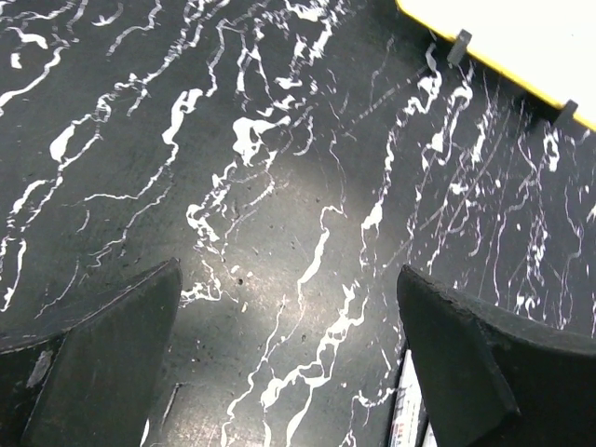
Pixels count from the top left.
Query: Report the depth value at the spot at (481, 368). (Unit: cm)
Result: 8.1 centimeters
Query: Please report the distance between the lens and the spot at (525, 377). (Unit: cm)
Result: 6.7 centimeters
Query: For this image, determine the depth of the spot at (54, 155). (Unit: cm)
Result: 24.3 centimeters
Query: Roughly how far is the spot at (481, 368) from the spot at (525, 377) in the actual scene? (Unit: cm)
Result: 1.5 centimeters
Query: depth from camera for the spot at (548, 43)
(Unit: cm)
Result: 35.9 centimeters
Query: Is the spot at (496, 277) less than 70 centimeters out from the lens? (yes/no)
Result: Yes
